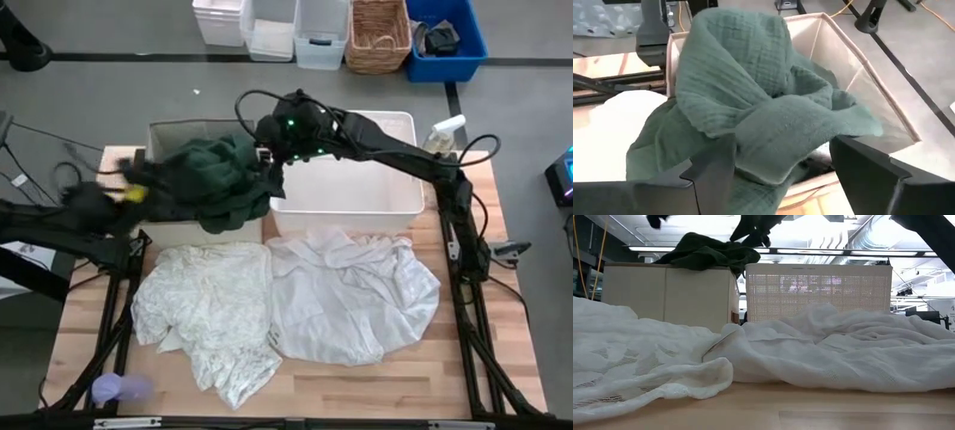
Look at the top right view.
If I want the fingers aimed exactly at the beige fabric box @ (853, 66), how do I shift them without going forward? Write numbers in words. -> thirteen centimetres to the right, then one centimetre up
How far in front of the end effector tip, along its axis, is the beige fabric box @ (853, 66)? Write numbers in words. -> twenty-two centimetres
